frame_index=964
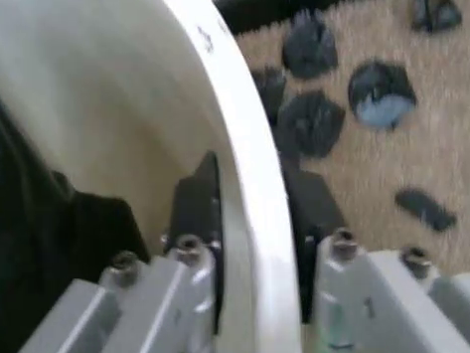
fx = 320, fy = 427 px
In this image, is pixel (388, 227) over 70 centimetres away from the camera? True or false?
False
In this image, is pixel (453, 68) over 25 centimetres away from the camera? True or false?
True
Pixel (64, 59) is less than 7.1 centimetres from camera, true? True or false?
False
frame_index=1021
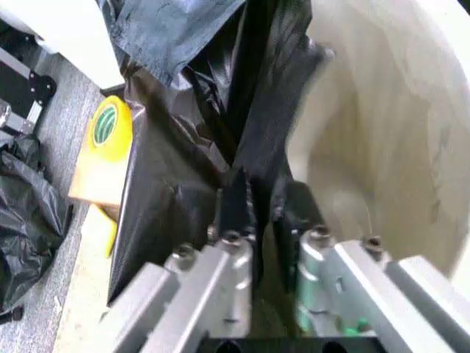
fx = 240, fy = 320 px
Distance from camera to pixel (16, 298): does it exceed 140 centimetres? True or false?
False
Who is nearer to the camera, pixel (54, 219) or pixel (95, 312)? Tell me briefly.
Pixel (95, 312), by the look of it.
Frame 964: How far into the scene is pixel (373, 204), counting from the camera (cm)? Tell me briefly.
Around 35.7 centimetres.
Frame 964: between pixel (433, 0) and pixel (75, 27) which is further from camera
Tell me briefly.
It would be pixel (433, 0).
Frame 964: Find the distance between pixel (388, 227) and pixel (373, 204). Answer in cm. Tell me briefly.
Best guess: 2.2 centimetres.
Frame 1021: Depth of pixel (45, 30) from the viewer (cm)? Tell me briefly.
The depth is 57.0 centimetres.
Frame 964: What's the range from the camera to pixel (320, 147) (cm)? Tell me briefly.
Around 37.8 centimetres.
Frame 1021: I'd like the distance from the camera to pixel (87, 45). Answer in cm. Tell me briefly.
Roughly 58.0 centimetres from the viewpoint.
